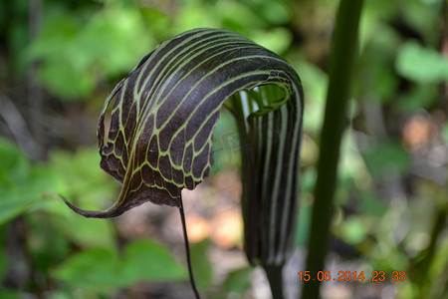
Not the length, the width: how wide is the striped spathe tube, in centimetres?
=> Approximately 8.8 cm.
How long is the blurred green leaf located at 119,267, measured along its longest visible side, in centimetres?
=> Approximately 8.2 cm.
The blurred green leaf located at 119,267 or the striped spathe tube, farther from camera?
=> The blurred green leaf.
